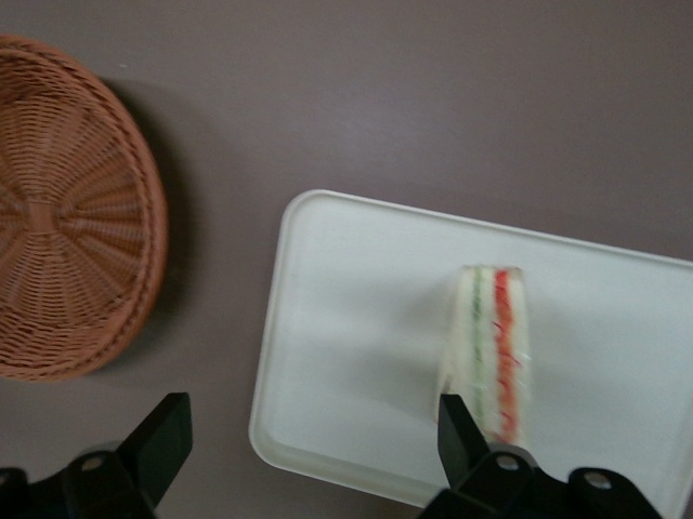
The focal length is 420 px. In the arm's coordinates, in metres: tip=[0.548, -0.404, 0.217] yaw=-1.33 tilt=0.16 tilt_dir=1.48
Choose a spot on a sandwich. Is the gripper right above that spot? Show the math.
Sandwich: pixel (493, 347)
Spot straight below the gripper: (371, 297)
Gap right in the picture ≈ 0.093 m
Gap up in the picture ≈ -0.024 m
Picture right, in the arm's axes = (cos(yaw), sin(yaw)) = (cos(-1.33), sin(-1.33)) = (0.238, -0.971)
Picture up, in the arm's axes = (-sin(yaw), cos(yaw)) = (0.971, 0.238)
Move = gap right × picture right + gap up × picture up = 0.093 × (0.238, -0.971) + (-0.024) × (0.971, 0.238) = (-0.001, -0.096) m
Target = tip + move = (0.548, -0.404) + (-0.001, -0.096) = (0.547, -0.500) m
Length of the move = √((-0.001)² + (-0.096)²) = 0.096 m
Lined up (within 0.02 m)? 0.096 ≥ 0.02, so no
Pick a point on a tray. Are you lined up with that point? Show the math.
Tray: pixel (368, 315)
Spot straight below the gripper: (371, 297)
Gap right in the picture ≈ -0.003 m
Gap up in the picture ≈ -0.016 m
Picture right, in the arm's axes = (cos(yaw), sin(yaw)) = (cos(-1.33), sin(-1.33)) = (0.238, -0.971)
Picture up, in the arm's axes = (-sin(yaw), cos(yaw)) = (0.971, 0.238)
Move = gap right × picture right + gap up × picture up = -0.003 × (0.238, -0.971) + (-0.016) × (0.971, 0.238) = (-0.016, -0.001) m
Target = tip + move = (0.548, -0.404) + (-0.016, -0.001) = (0.532, -0.405) m
Length of the move = √((-0.016)² + (-0.001)²) = 0.016 m
Lined up (within 0.02 m)? 0.016 < 0.02, so yes
